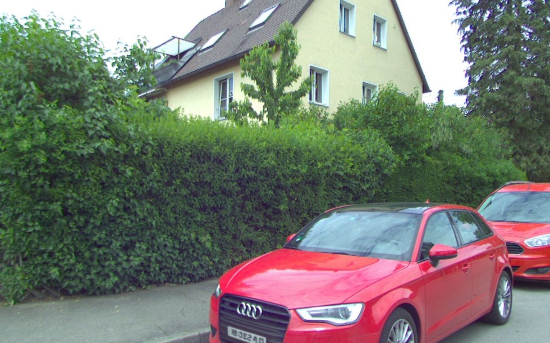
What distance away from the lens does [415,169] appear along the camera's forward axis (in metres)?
10.9

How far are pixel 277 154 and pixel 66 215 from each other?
3634 mm

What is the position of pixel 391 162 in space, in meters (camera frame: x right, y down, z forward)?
(2.51, -0.18, 10.08)

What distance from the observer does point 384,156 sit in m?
9.88

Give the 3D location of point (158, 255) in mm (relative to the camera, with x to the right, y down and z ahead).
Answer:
(-1647, 1144, 6126)

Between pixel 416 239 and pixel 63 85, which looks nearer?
pixel 416 239

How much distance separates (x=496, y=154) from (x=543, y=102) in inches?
163

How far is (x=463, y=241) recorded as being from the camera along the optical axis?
488 cm

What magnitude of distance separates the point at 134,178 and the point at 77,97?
122 cm

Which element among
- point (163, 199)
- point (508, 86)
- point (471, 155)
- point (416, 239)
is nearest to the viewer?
point (416, 239)

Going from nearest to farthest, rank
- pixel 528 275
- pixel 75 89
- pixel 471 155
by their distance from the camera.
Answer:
1. pixel 75 89
2. pixel 528 275
3. pixel 471 155

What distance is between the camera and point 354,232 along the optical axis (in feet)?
19.0

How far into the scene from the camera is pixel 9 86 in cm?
529

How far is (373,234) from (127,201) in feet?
10.4

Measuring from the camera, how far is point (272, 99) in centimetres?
1271

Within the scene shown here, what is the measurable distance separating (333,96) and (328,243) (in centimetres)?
1243

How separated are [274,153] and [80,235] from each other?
336 centimetres

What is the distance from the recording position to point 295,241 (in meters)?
5.07

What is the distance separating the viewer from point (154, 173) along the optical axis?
5873 millimetres

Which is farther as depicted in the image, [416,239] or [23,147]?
[23,147]

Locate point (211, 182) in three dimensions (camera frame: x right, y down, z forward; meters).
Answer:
(-0.96, 0.17, 6.68)

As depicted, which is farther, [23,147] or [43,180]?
[43,180]

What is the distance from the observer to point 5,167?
4.92 m
